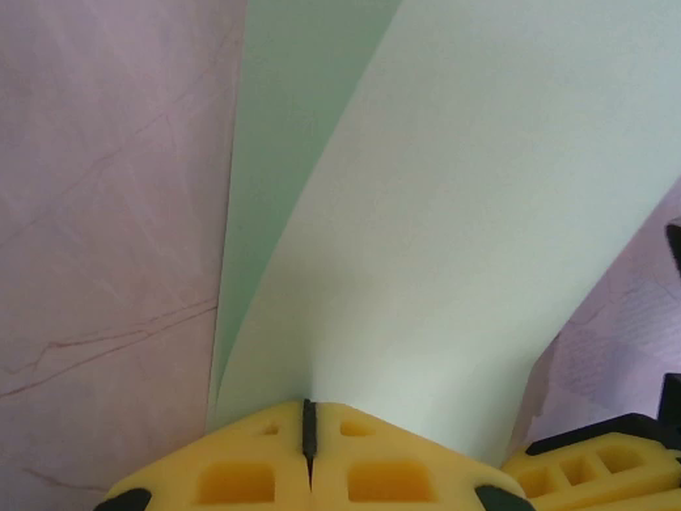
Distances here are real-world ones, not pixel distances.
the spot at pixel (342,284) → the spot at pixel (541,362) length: 9.2 centimeters.
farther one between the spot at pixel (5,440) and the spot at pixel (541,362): The spot at pixel (541,362).
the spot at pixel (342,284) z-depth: 9.1 centimeters.
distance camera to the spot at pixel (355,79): 7.9 centimeters.
